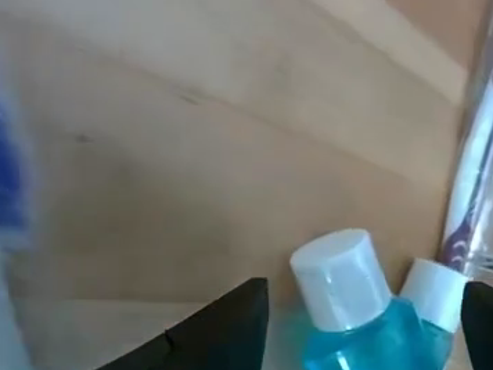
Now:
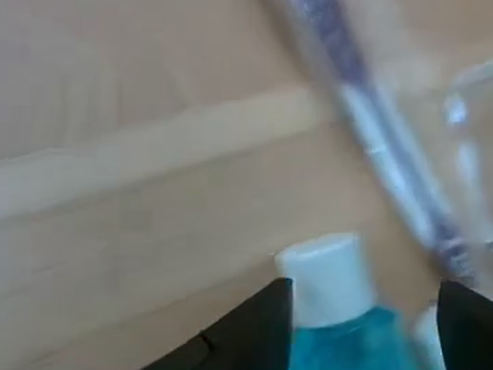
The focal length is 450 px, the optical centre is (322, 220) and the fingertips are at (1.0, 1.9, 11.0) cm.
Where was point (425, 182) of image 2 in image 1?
[478, 193]
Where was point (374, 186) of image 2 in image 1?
[451, 168]
